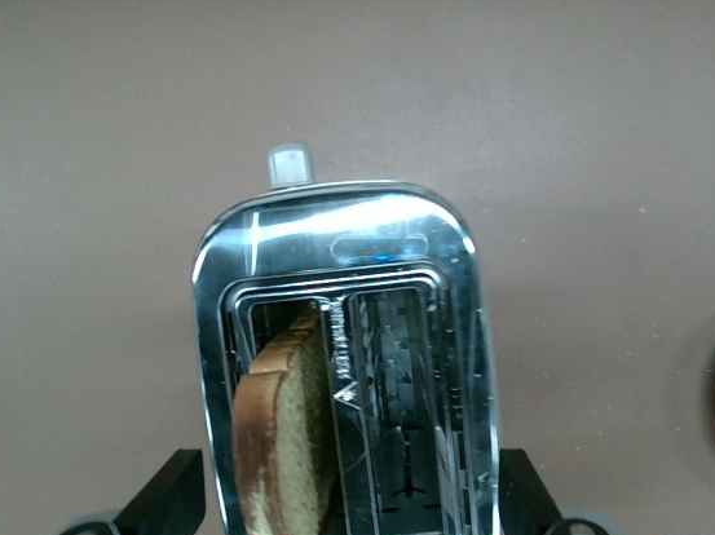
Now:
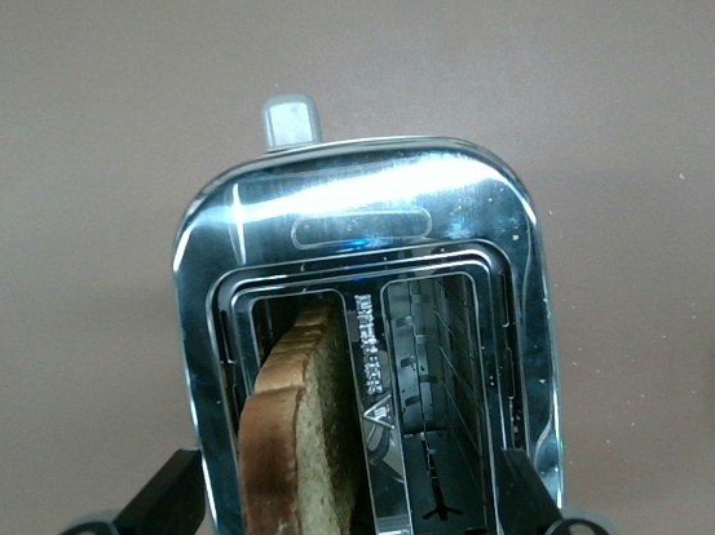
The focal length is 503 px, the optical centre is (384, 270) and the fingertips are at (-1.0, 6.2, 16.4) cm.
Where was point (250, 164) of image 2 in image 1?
[254, 200]
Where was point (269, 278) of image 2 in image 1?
[265, 287]
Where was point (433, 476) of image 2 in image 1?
[406, 463]
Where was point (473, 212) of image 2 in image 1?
[421, 240]
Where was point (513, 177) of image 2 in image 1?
[455, 213]
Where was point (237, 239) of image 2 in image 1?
[241, 257]
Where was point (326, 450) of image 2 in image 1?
[307, 427]
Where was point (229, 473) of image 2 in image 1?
[228, 439]
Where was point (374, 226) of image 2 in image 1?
[344, 249]
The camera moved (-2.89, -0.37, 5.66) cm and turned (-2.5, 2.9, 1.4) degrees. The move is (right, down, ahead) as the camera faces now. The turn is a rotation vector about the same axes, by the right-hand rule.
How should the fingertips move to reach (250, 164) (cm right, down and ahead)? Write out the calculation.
Match in image 1: (254, 200)
Lens distortion: small
Without the rotation = (254, 200) rotated by (2.5, -2.9, -1.4) degrees = (223, 180)
Disparity in x = 223 - 250 = -27 px
Pixels from centre = 223 - 384 = -161 px
Depth = (focal length × move right - pixels from centre × move ahead) / disparity = (503 × (-2.89) - (-161) × 5.66) / (-27) = (-1453.67 - (-911.26)) / (-27) = -542.41 / (-27) = 20.1 cm
Right of the camera = (x - centre x) × depth / focal length = (250 - 384) × 20.1 / 503 = -5.4 cm
Down from the camera = (y - centre y) × depth / focal length = (164 - 270) × 20.1 / 503 = -4.2 cm
From the fingertips = (right, down, depth) - fingertips = (-5.4, -4.2, 20.1) - (-1.0, 6.2, 16.4) = (-4.4, -10.4, 3.7) cm
If I closed now, would that point be between the fingertips? no
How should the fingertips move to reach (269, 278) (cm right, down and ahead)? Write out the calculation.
Match in image 1: (265, 287)
Lens distortion: small
Without the rotation = (265, 287) rotated by (2.5, -2.9, -1.4) degrees = (238, 268)
Disparity in x = 238 - 269 = -31 px
Pixels from centre = 238 - 384 = -146 px
Depth = (focal length × move right - pixels from centre × move ahead) / disparity = (503 × (-2.89) - (-146) × 5.66) / (-31) = (-1453.67 - (-826.36)) / (-31) = -627.31 / (-31) = 20.2 cm
Right of the camera = (x - centre x) × depth / focal length = (269 - 384) × 20.2 / 503 = -4.6 cm
Down from the camera = (y - centre y) × depth / focal length = (278 - 270) × 20.2 / 503 = 0.3 cm
From the fingertips = (right, down, depth) - fingertips = (-4.6, 0.3, 20.2) - (-1.0, 6.2, 16.4) = (-3.6, -5.9, 3.8) cm
If I closed now, would that point be between the fingertips? no
